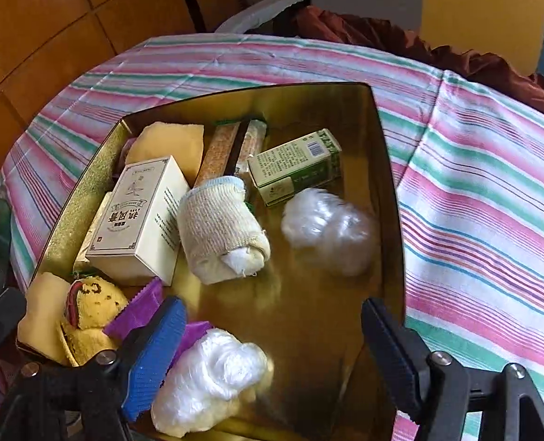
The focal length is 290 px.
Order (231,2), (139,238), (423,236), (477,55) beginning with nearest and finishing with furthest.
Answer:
(139,238) < (423,236) < (477,55) < (231,2)

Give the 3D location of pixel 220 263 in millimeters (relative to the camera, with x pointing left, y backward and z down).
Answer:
(31, -172, 26)

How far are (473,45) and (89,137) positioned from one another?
0.945m

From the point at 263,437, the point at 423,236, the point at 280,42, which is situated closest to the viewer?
the point at 263,437

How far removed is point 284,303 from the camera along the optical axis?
188mm

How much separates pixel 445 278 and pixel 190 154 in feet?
0.760

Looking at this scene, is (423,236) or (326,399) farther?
(423,236)

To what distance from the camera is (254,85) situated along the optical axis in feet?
1.126

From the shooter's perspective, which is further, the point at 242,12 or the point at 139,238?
the point at 242,12

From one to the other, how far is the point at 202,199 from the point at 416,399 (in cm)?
16.9

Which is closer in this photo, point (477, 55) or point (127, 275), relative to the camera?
point (127, 275)

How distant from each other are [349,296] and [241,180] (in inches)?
4.44

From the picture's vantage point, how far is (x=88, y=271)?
21.2 centimetres

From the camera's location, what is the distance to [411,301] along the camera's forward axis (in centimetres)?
17.3

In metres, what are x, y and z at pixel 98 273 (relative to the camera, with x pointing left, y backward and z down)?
(0.144, -0.206, 0.044)

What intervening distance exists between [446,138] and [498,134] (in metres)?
0.071

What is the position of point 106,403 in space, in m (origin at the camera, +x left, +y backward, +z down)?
(0.041, -0.052, 0.046)

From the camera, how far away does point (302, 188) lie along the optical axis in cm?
22.5

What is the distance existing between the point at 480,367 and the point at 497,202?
5.49 inches

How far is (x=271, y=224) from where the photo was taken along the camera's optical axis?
0.223 meters

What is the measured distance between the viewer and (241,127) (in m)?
0.263

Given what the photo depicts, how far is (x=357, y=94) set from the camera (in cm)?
22.6

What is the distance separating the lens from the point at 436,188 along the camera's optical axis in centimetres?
21.5
